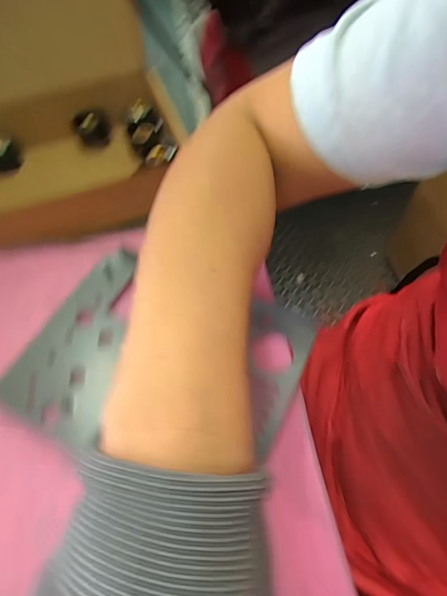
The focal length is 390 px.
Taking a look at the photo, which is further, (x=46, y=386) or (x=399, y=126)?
(x=46, y=386)

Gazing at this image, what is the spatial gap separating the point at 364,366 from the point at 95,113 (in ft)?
1.331

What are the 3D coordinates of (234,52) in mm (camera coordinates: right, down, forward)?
(25, -561, 890)

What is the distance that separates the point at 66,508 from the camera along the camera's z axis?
23.0cm

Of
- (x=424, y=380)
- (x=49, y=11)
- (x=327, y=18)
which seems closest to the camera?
(x=424, y=380)

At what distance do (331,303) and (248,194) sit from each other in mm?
1029

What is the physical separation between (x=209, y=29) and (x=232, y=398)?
924mm

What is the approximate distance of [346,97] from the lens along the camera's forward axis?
20.4cm

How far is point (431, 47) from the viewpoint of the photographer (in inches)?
6.99

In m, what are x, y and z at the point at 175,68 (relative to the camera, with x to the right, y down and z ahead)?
(-0.058, -0.274, 0.465)

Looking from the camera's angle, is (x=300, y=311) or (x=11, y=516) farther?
(x=300, y=311)

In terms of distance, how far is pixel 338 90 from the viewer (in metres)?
0.205

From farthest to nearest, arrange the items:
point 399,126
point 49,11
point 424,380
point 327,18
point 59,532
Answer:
point 327,18 > point 49,11 > point 424,380 > point 59,532 > point 399,126

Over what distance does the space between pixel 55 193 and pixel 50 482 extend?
1.203ft

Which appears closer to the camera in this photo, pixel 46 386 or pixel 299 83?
pixel 299 83

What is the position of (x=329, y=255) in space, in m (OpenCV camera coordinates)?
(0.353, -0.141, 1.300)

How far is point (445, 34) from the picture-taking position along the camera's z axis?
0.173 metres

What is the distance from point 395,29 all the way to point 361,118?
0.131 feet

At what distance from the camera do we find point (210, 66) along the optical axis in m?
0.863

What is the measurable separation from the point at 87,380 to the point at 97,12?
0.370 m

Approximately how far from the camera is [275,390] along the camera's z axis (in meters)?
0.269

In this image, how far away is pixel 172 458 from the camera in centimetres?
11.8

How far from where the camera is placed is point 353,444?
360mm
